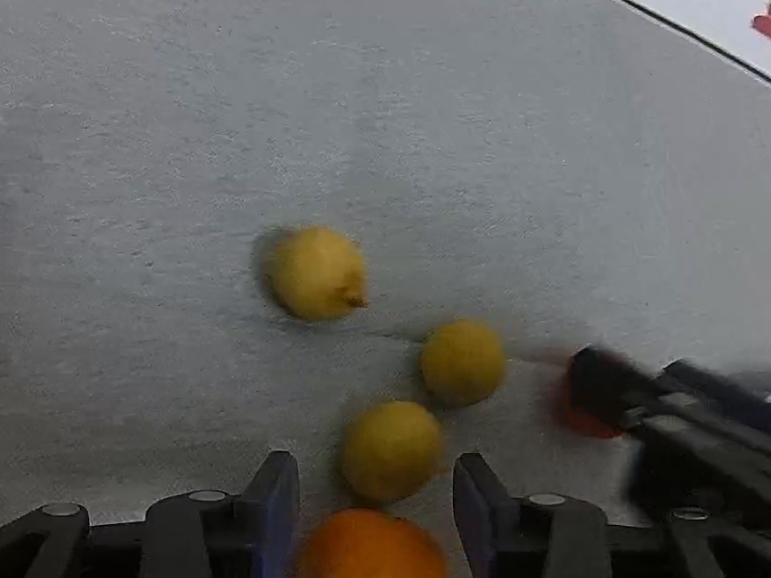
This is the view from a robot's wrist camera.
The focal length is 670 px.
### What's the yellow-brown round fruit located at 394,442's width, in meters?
0.027m

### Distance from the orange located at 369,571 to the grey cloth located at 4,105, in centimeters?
16.9cm

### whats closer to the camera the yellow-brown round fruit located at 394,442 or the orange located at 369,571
The orange

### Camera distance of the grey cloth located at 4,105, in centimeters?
17.5cm

